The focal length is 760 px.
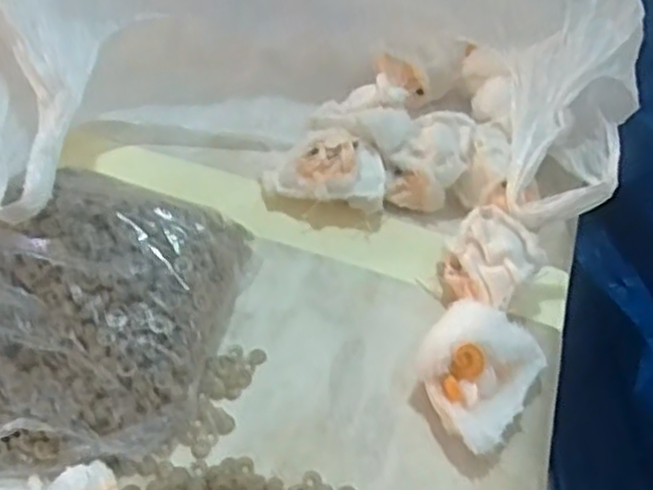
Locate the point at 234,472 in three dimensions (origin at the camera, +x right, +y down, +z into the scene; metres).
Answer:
(-0.042, 0.103, 0.346)

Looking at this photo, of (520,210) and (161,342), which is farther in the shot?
(520,210)

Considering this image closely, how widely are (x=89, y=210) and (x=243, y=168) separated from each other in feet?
0.378

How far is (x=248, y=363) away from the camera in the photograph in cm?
38.9

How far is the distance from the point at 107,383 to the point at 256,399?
0.072m

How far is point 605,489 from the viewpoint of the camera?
3.236 feet

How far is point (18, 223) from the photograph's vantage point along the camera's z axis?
0.377 metres

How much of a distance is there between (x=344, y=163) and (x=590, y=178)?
0.468ft

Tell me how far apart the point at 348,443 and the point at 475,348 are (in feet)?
0.248

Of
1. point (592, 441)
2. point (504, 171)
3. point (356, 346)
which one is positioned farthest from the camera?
point (592, 441)

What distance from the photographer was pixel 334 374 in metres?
0.385

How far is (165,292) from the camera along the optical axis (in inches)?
14.58

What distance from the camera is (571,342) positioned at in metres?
1.002

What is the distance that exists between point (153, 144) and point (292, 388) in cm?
19.9

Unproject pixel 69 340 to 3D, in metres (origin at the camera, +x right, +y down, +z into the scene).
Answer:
(-0.120, 0.045, 0.357)

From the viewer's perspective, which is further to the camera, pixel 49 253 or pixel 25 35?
pixel 25 35

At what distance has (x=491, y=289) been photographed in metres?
0.399

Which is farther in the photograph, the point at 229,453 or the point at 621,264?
the point at 621,264

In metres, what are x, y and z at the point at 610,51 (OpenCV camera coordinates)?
(0.173, -0.118, 0.463)

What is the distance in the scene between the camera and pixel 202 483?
0.343 meters

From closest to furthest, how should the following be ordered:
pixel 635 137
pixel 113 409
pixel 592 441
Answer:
pixel 113 409
pixel 635 137
pixel 592 441

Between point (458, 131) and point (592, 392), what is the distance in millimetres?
643

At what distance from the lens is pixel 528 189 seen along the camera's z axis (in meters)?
0.442
